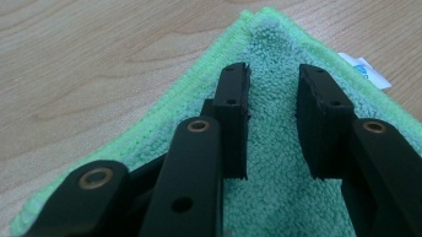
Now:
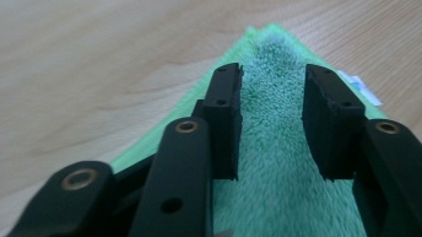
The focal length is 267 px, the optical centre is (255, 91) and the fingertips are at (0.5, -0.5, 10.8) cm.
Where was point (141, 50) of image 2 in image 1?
[146, 19]
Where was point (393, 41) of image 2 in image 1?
[414, 18]
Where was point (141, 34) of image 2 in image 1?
[146, 2]
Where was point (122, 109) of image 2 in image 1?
[124, 78]
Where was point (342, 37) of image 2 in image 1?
[359, 12]
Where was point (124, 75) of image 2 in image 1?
[128, 43]
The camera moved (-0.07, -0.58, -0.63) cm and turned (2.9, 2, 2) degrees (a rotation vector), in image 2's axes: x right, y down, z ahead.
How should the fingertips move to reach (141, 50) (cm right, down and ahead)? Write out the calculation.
Same point in image 1: (146, 19)
Lens distortion: small
With the camera's turn undone = (146, 19) rotated by (-2.9, -2, -2) degrees = (134, 36)
Disparity in y = 36 − 50 = -14 px
Pixels from centre = 36 − 91 = -55 px
Depth = (focal length × move down − pixels from centre × move ahead) ÷ disparity = (267 × (-0.58) − (-55) × (-0.63)) ÷ (-14) = (-154.86 − 34.65) ÷ (-14) = -189.51 ÷ (-14) = 13.5 cm
Right of the camera = (x − centre x) × depth ÷ focal length = (141 − 255) × 13.5 ÷ 267 = -5.8 cm
Down from the camera = (y − centre y) × depth ÷ focal length = (50 − 91) × 13.5 ÷ 267 = -2.1 cm
Offset = (right, down, depth) − fingertips = (-5.8, -2.1, 13.5) − (0.5, -0.5, 10.8) = (-6.3, -1.6, 2.7) cm
Between the fingers? no
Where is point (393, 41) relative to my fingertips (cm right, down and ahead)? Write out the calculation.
Same point in image 1: (414, 18)
Lens distortion: small
With the camera's turn undone = (414, 18) rotated by (-2.9, -2, -2) degrees = (397, 28)
Disparity in y = 28 − 41 = -13 px
Pixels from centre = 28 − 91 = -63 px
Depth = (focal length × move down − pixels from centre × move ahead) ÷ disparity = (267 × (-0.58) − (-63) × (-0.63)) ÷ (-13) = (-154.86 − 39.69) ÷ (-13) = -194.55 ÷ (-13) = 15.0 cm
Right of the camera = (x − centre x) × depth ÷ focal length = (393 − 255) × 15.0 ÷ 267 = 7.8 cm
Down from the camera = (y − centre y) × depth ÷ focal length = (41 − 91) × 15.0 ÷ 267 = -2.8 cm
Offset = (right, down, depth) − fingertips = (7.8, -2.8, 15.0) − (0.5, -0.5, 10.8) = (7.3, -2.3, 4.2) cm
Between the fingers? no
